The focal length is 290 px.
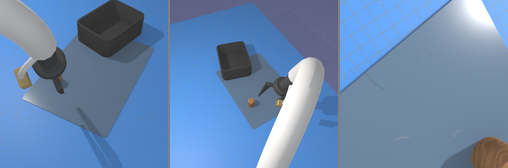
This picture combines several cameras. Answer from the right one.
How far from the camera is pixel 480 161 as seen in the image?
8.45 inches

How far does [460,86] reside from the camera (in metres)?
0.215

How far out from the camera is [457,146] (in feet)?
0.732

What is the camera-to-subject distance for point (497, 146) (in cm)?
21.4

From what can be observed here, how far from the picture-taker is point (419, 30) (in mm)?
197

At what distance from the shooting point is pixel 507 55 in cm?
22.5
